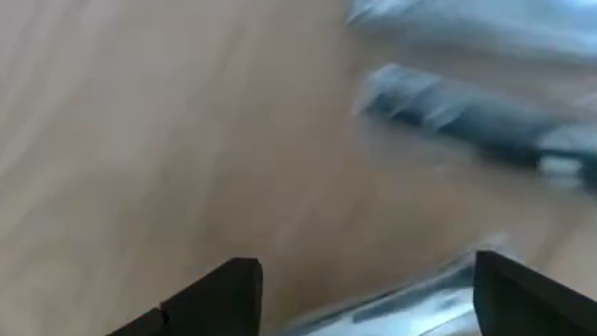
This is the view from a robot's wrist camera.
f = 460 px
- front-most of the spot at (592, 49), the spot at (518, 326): the spot at (518, 326)
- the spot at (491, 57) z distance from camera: 11 centimetres
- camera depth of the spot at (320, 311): 11 centimetres
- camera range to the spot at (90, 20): 10 centimetres
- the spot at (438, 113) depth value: 11 centimetres
